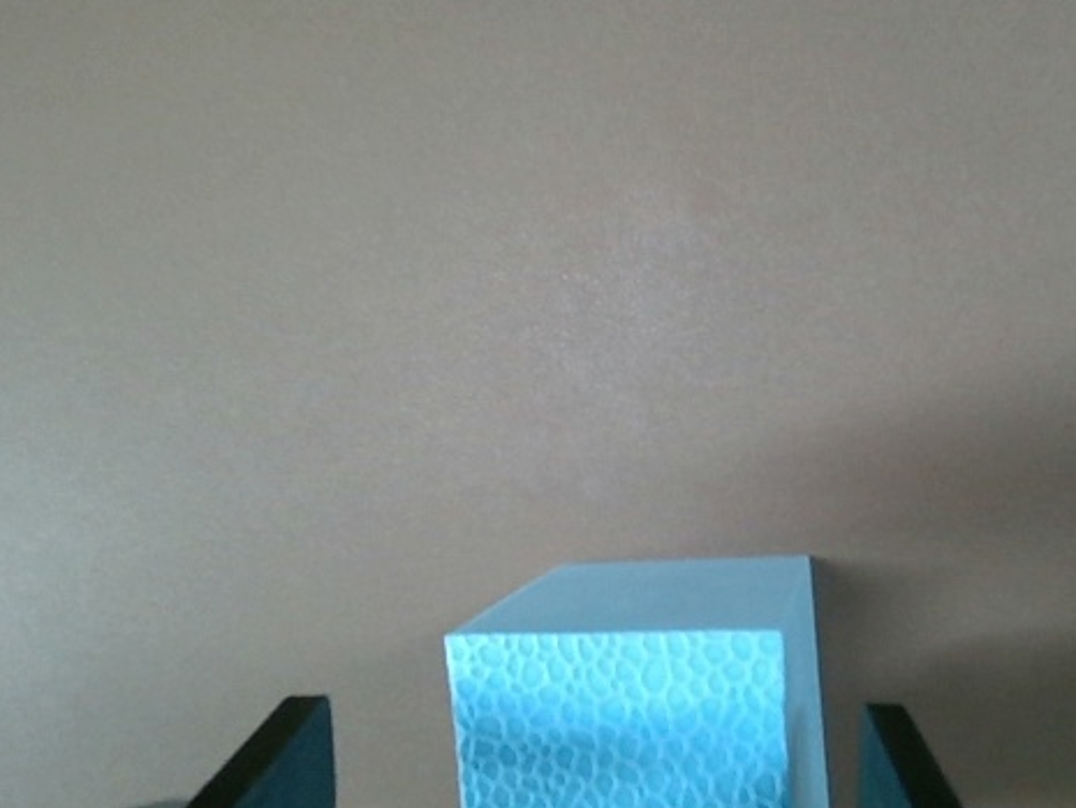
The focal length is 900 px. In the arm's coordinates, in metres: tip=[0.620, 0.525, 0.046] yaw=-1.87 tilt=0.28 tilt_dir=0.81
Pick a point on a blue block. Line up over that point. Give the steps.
Blue block: at (632, 760)
Going straight down, the gripper lands at: (604, 720)
Gap right in the image ≈ 0.009 m
Gap up in the image ≈ -0.001 m
Image right, in the arm's axes = (cos(yaw), sin(yaw)) = (cos(-1.87), sin(-1.87)) = (-0.295, -0.956)
Image up, in the arm's axes = (-sin(yaw), cos(yaw)) = (0.956, -0.295)
Move = gap right × image right + gap up × image up = 0.009 × (-0.295, -0.956) + (-0.001) × (0.956, -0.295) = (-0.004, -0.008) m
Goal = tip + move = (0.620, 0.525) + (-0.004, -0.008) = (0.616, 0.517) m
Distance to move = √((-0.004)² + (-0.008)²) = 0.009 m
Lined up to begin with (within 0.02 m)? 0.009 < 0.02, so yes
